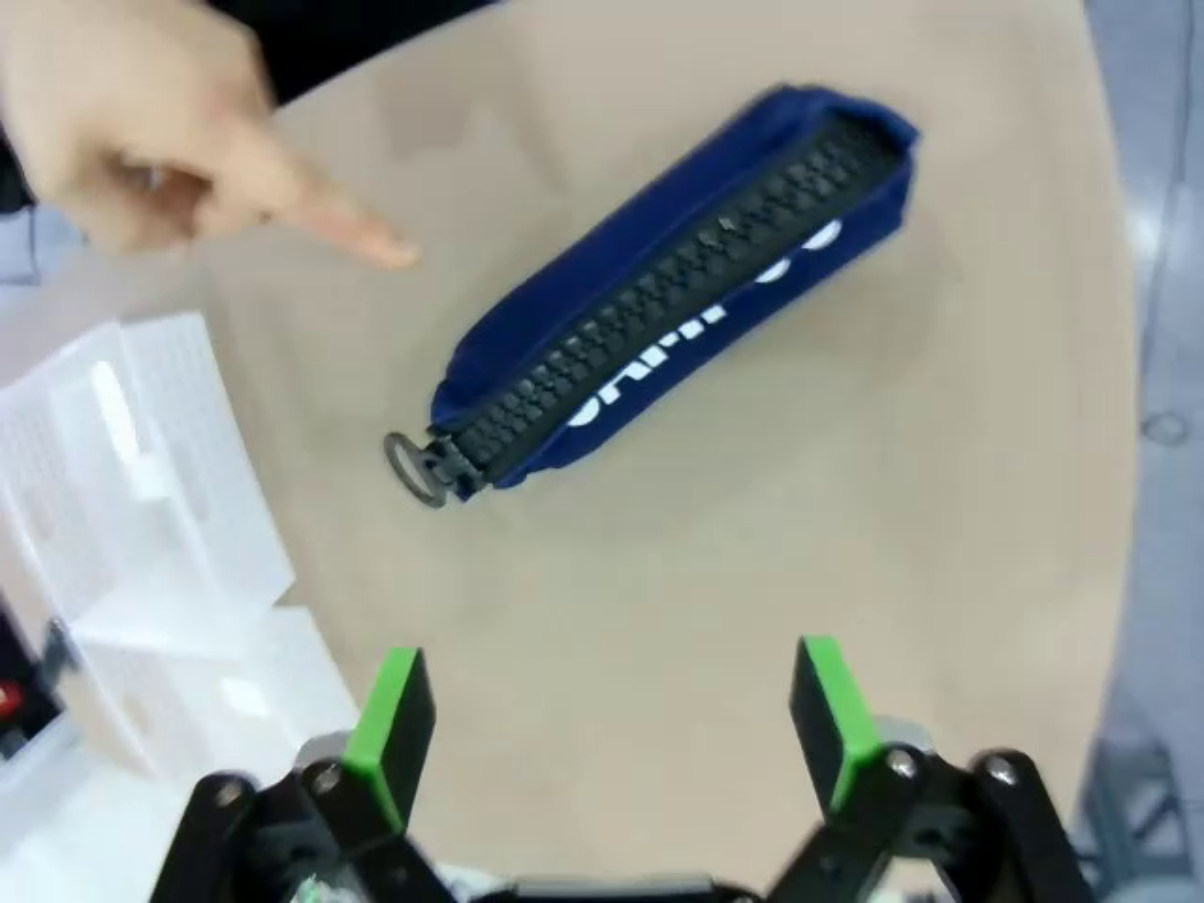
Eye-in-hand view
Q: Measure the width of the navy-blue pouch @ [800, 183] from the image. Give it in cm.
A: Roughly 7.4 centimetres.
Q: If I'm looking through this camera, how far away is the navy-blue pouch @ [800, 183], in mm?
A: Roughly 185 millimetres.
